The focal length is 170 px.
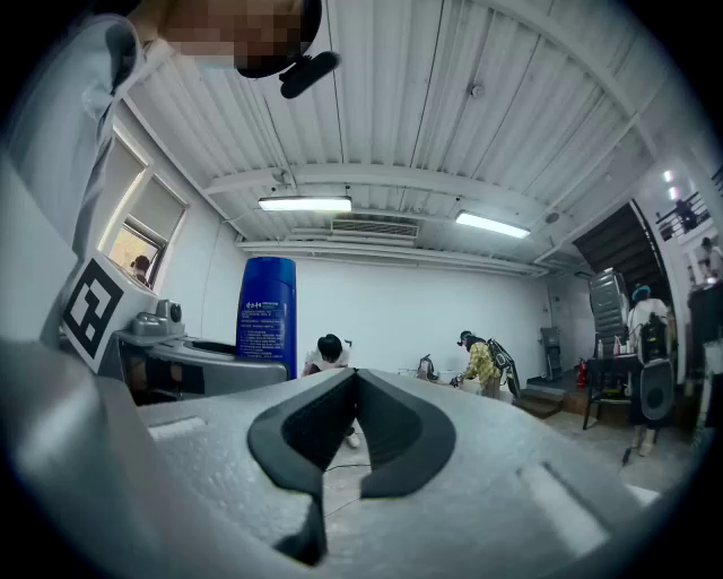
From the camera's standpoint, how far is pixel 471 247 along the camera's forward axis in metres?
2.819

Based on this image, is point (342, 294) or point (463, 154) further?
point (342, 294)

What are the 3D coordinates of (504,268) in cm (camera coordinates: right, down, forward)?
(273.4, -31.5, 262.5)

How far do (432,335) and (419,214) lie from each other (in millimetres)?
1903

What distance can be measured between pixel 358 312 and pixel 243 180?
2.490 m

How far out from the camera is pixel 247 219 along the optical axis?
102.53 inches

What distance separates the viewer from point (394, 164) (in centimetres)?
157.0

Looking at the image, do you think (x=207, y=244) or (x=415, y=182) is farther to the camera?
(x=207, y=244)

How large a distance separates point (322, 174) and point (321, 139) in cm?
35.5

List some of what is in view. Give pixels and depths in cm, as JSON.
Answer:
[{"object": "bottle", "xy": [266, 317], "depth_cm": 13.3}]

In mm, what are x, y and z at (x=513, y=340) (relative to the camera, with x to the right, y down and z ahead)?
(2975, 1069, 2530)

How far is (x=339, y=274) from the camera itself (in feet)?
9.844

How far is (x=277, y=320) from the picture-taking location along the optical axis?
135 mm

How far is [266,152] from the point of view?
56.76 inches

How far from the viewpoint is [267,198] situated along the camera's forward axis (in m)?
1.780

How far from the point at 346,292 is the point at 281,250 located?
52.16 inches

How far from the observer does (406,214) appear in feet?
6.733
